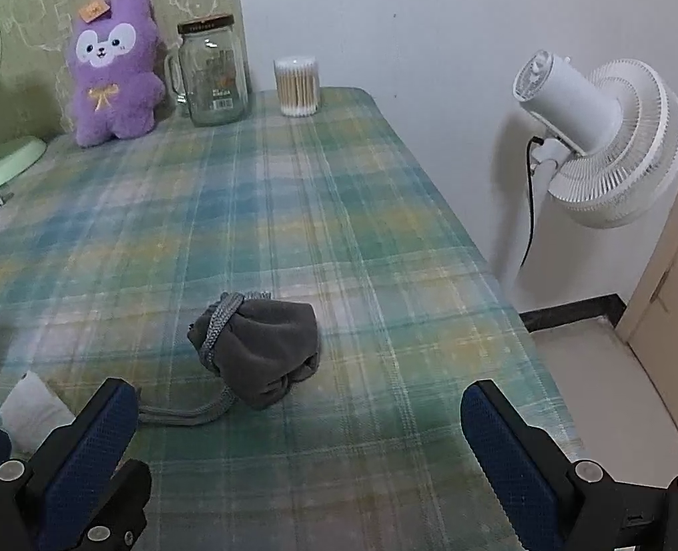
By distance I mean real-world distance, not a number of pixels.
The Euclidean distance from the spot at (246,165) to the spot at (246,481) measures three hundred six millimetres.
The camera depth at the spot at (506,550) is one hundred thirty-four millimetres.
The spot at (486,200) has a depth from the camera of seven hundred seventy-nine millimetres.
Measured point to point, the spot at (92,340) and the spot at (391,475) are one hundred ninety-two millimetres apart.
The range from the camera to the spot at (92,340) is two hundred twenty-two millimetres.
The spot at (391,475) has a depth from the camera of one hundred sixty-six millimetres.
